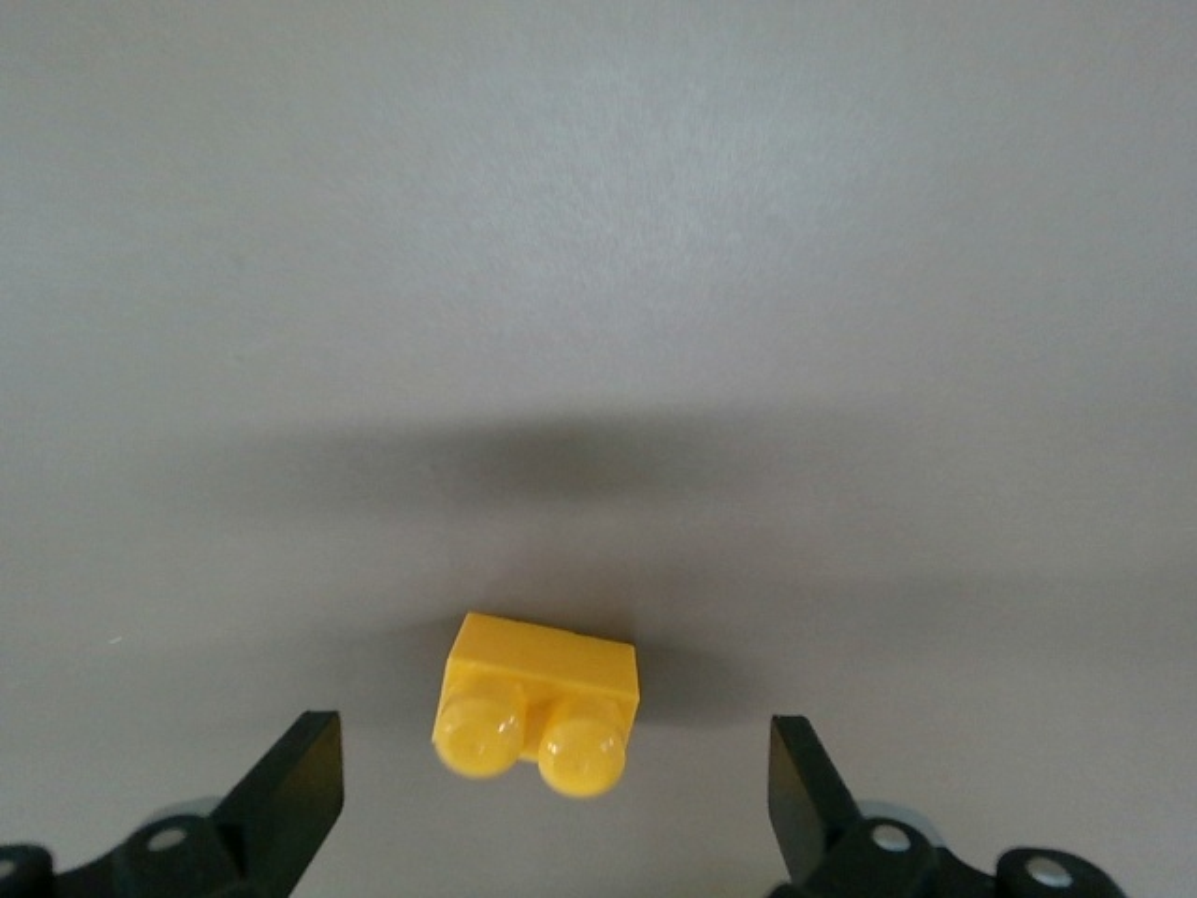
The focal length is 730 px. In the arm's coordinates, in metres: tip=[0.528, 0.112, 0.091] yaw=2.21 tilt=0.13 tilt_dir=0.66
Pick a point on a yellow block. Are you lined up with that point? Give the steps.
Yellow block: pixel (537, 693)
Going straight down, the gripper lands at: (574, 574)
Offset right in the image ≈ -0.010 m
Offset up in the image ≈ -0.024 m
Image right, in the arm's axes = (cos(yaw), sin(yaw)) = (cos(2.21), sin(2.21)) = (-0.597, 0.803)
Image up, in the arm's axes = (-sin(yaw), cos(yaw)) = (-0.803, -0.597)
Move = offset right * image right + offset up * image up = -0.010 * (-0.597, 0.803) + (-0.024) * (-0.803, -0.597) = (0.025, 0.006) m
Target = tip + move = (0.528, 0.112) + (0.025, 0.006) = (0.553, 0.118) m
Length of the move = sqrt(0.025^2 + 0.006^2) = 0.026 m
Lined up (within 0.02 m)? 0.026 >= 0.02, so no
